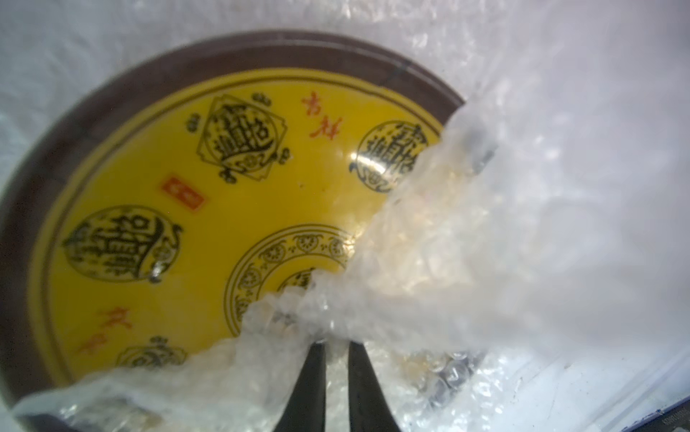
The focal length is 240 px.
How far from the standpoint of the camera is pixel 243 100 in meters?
0.074

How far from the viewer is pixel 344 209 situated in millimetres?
95

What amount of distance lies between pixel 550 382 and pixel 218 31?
0.810 ft

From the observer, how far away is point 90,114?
0.065 meters

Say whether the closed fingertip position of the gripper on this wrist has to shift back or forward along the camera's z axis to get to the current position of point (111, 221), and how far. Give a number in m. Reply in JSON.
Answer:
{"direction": "back", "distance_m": 0.019}

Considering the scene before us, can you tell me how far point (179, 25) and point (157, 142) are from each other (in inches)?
1.19

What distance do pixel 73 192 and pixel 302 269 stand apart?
74 millimetres

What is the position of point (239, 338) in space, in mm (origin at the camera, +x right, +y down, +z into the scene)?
(-43, 50, 102)

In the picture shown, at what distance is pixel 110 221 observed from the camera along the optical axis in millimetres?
76

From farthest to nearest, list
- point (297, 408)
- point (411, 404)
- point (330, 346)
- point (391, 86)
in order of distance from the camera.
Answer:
point (411, 404) > point (330, 346) > point (391, 86) > point (297, 408)

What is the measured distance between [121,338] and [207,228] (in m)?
0.053

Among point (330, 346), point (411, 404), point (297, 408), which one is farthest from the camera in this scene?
point (411, 404)

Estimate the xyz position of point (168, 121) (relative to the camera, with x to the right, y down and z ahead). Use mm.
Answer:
(-51, -25, 71)

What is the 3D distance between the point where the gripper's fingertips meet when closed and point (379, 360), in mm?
30

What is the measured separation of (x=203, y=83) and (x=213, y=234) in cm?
4.6

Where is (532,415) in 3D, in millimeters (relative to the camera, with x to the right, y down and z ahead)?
(131, 130, 165)

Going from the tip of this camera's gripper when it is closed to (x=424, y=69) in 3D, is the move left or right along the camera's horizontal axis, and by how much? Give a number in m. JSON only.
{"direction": "right", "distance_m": 0.029}

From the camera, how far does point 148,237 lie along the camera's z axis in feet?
0.265

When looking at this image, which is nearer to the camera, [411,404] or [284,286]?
[284,286]

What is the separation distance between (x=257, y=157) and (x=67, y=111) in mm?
48

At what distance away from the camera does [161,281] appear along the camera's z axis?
87mm

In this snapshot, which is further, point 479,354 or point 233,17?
point 479,354

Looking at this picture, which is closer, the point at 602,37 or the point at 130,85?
the point at 130,85

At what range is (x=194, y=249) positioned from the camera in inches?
3.39

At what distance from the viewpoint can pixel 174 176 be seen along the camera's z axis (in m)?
0.076

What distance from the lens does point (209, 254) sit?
8.8 cm

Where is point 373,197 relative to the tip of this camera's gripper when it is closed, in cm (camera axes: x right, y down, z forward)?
(1.3, -5.6, 0.1)
